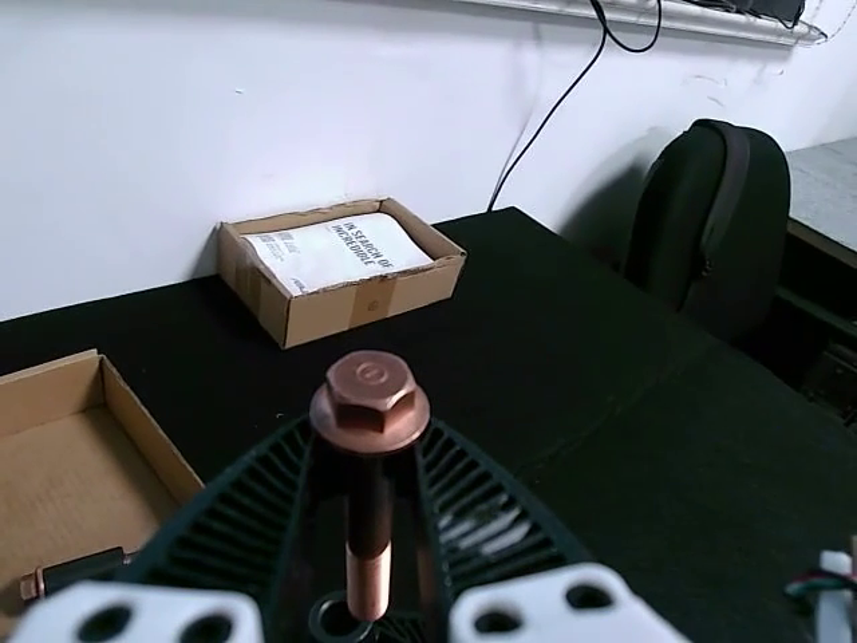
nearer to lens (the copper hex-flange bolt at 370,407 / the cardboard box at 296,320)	The copper hex-flange bolt.
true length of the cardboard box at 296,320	20cm.
